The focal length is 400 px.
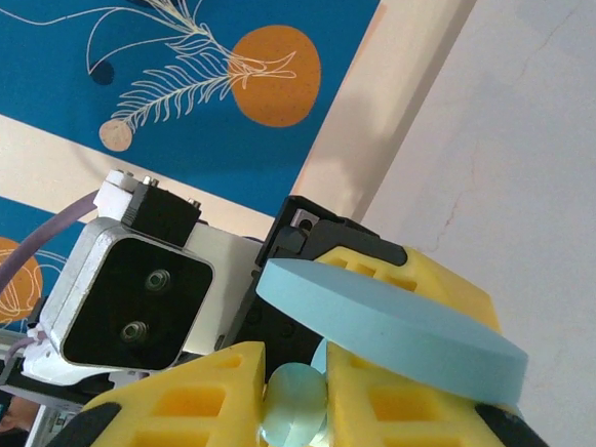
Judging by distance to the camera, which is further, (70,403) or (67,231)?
(67,231)

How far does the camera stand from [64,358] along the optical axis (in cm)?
11.4

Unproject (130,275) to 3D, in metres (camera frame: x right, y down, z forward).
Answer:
(-0.050, 0.016, 0.120)

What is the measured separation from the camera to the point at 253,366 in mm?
77

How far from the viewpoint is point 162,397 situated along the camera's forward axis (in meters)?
0.07

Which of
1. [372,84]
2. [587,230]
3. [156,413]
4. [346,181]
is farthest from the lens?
[346,181]

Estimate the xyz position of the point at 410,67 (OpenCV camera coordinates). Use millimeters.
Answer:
(203, -281, 720)

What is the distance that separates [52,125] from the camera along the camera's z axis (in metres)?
0.60

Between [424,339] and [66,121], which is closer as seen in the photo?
[424,339]

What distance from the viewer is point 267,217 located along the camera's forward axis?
743mm

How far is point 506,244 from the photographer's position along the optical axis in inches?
17.57

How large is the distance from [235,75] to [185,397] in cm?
64.0

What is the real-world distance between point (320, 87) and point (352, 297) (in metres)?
0.66

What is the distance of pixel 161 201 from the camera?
0.438ft

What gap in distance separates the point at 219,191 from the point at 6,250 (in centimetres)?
35.9

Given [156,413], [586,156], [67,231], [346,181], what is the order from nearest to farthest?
[156,413], [586,156], [67,231], [346,181]

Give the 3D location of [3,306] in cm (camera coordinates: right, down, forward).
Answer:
(-50.2, 14.1, 67.4)

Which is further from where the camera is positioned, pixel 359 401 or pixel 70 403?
pixel 70 403

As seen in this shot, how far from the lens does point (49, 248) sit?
2.171ft

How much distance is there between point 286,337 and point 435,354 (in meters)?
0.10

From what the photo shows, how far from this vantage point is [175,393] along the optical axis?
70 millimetres

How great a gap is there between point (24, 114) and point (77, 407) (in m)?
0.43

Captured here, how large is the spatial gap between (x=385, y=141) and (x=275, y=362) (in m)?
0.66
